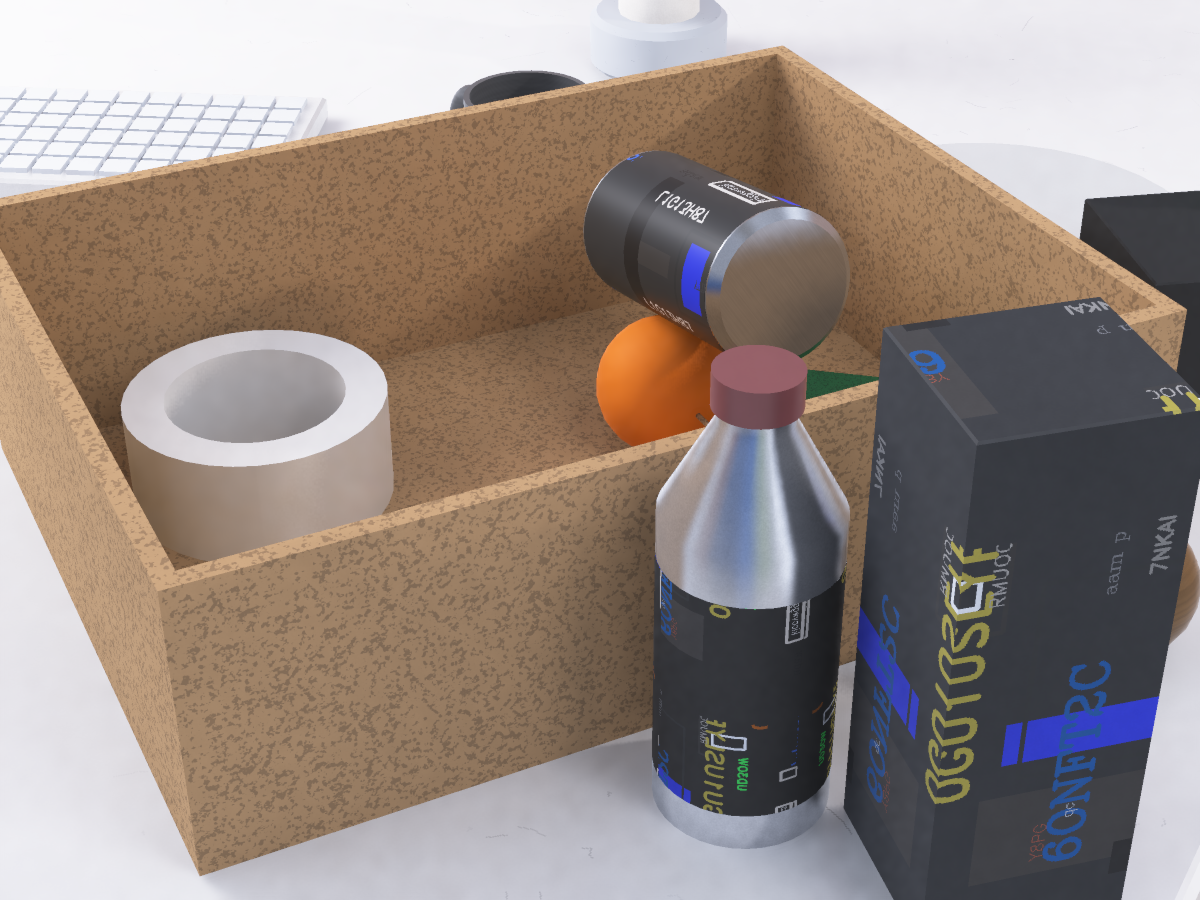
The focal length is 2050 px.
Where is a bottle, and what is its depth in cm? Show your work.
Position in the image: (748, 613)
Opposite edges: (654, 592), (843, 600)
Apparent span = √((843 - 654)² + (600 - 592)²) = 189 px
True span ≈ 6.1 cm
Depth = focal length × true span / apparent span = 2050 × 6.1 / 189 = 66.2 cm
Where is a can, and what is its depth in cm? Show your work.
Position in the image: (716, 254)
Opposite edges: (684, 329), (746, 183)
Apparent span = √((746 - 684)² + (329 - 183)²) = 159 px
True span ≈ 6.4 cm
Depth = focal length × true span / apparent span = 2050 × 6.4 / 159 = 82.5 cm
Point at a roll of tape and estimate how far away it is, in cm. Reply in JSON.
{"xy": [255, 405], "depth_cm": 90.7}
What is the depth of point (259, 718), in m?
0.672
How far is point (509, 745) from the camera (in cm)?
72.9
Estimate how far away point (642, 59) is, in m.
1.256
